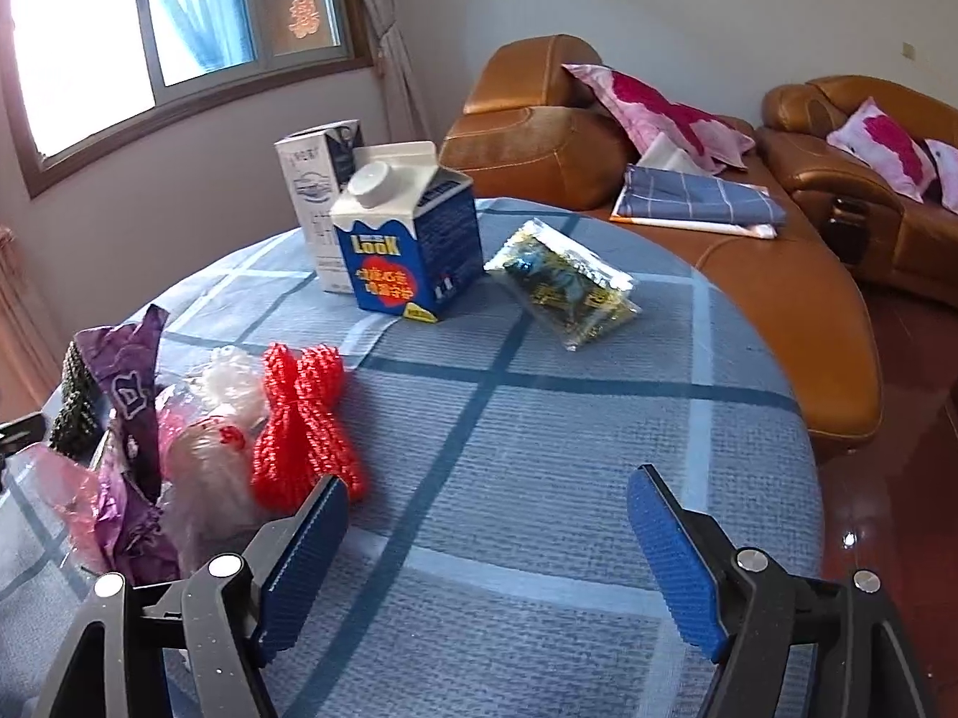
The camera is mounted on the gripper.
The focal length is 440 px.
1. Which direction, right or left, would a robot push the dark snack packet to get it to the white carton at (x=317, y=206)?
(A) right (B) left
B
2. how far and which way, in camera directions (left/right, up/down, forward/back), is the purple wrapper at (x=123, y=393) from the blue carton at (x=411, y=242)?
(A) 126 mm left, 85 mm up, 96 mm back (B) 126 mm right, 85 mm up, 96 mm back (C) 126 mm right, 85 mm down, 96 mm back (D) 126 mm left, 85 mm down, 96 mm back
D
3. Does the dark snack packet have a width above 89 mm?
(A) No (B) Yes
A
4. Hey, the place where the blue checked cloth at (x=561, y=665) is: how would the white carton at (x=317, y=206) have to move to get there, in the camera's left/right, up/down and forward/back?
(A) 145 mm right, 206 mm down, 184 mm back (B) 145 mm left, 206 mm down, 184 mm back (C) 145 mm left, 206 mm up, 184 mm back (D) 145 mm right, 206 mm up, 184 mm back
A
5. Hey, can you tell me if the blue carton at (x=411, y=242) is narrower than 140 mm?
(A) Yes (B) No
A
